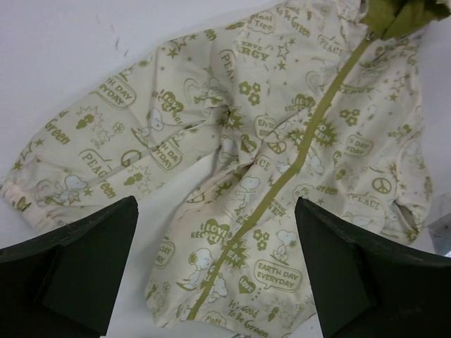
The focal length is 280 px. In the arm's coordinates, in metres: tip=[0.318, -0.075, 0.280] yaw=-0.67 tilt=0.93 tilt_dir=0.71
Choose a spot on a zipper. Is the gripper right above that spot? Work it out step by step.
Zipper: at (323, 105)
Spot straight below the gripper: (179, 189)
Error right in the picture ≈ 0.239 m
Error up in the picture ≈ 0.136 m
Picture right, in the arm's axes = (cos(yaw), sin(yaw)) = (cos(-0.67), sin(-0.67)) = (0.784, -0.621)
Picture up, in the arm's axes = (-sin(yaw), cos(yaw)) = (0.621, 0.784)
Move = error right * picture right + error up * picture up = 0.239 * (0.784, -0.621) + 0.136 * (0.621, 0.784) = (0.272, -0.042) m
New position = tip + move = (0.318, -0.075) + (0.272, -0.042) = (0.590, -0.117) m
Distance to move = sqrt(0.272^2 + (-0.042)^2) = 0.275 m
Lined up (within 0.02 m)? 0.275 >= 0.02, so no
